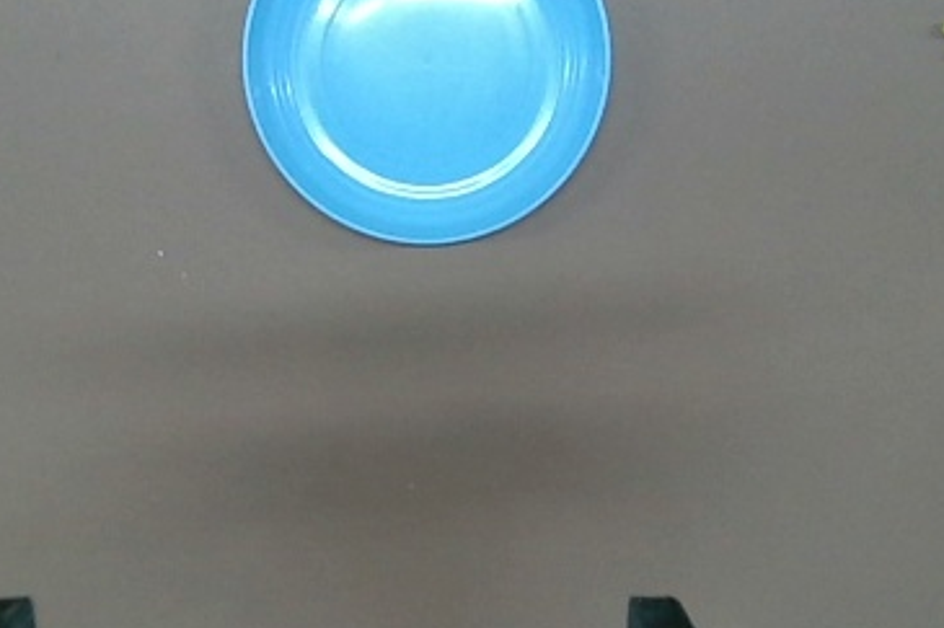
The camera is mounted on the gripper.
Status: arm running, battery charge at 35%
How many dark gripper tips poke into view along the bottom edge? Two tips
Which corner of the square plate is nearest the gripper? The plate isn't square; it is round, so it has no corners.
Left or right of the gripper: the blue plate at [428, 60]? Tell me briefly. Hmm, right.
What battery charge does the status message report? 35%
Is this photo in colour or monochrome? Colour
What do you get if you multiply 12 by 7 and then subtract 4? 12 times 7 is 84, and subtracting 4 gives 80.
